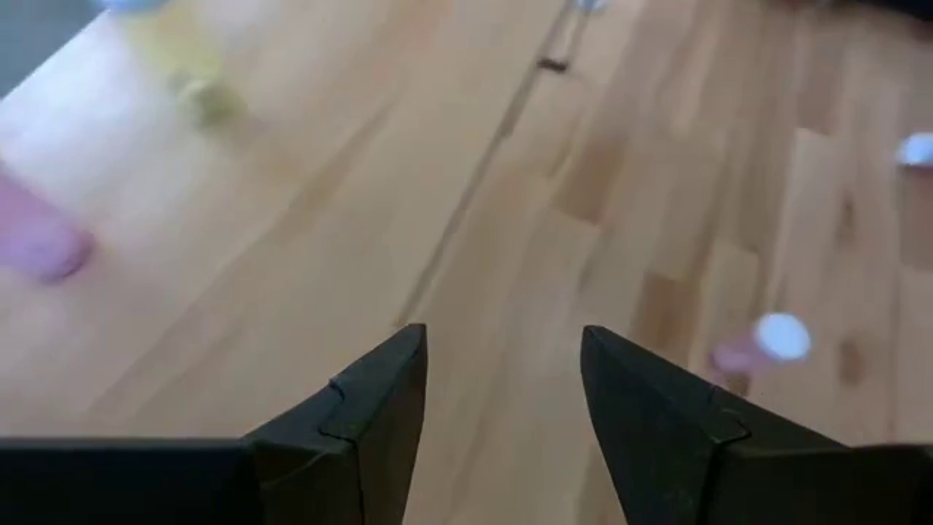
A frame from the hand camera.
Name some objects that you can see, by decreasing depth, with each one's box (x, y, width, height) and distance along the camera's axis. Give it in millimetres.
1. white plastic cap: [754, 314, 57, 46]; 265 mm
2. pink plastic object: [711, 314, 100, 59]; 265 mm
3. yellow translucent bottle: [101, 0, 135, 122]; 211 mm
4. pink plastic object: [0, 166, 93, 115]; 151 mm

